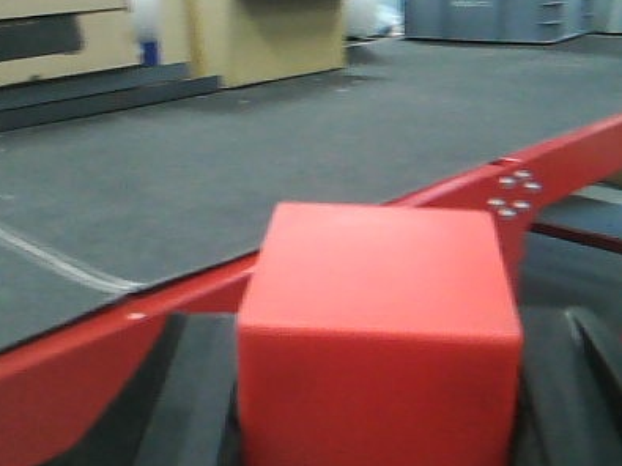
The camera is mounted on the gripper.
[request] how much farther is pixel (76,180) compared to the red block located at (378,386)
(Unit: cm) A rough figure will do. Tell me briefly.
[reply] 100 cm.
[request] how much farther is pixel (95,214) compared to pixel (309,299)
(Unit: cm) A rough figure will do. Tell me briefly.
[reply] 88 cm.
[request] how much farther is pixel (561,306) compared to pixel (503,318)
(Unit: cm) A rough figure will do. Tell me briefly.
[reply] 355 cm.
